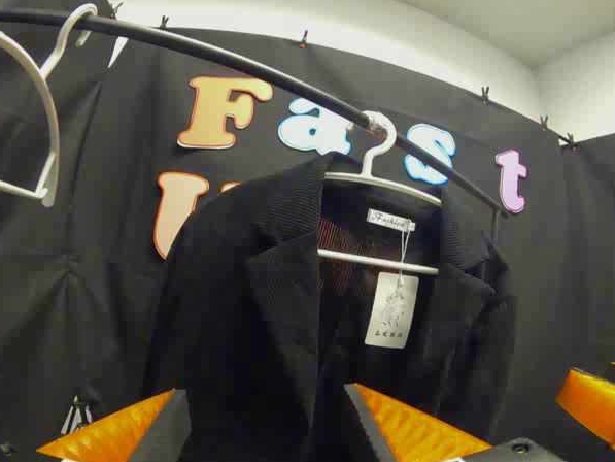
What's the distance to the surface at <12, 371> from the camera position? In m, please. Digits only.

0.508

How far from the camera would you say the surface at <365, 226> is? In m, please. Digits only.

0.366

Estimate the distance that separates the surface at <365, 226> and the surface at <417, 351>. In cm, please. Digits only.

16.3

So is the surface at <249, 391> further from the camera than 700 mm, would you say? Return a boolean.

false

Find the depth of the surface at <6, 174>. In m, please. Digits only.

0.532

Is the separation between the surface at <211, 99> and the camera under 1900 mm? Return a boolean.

true

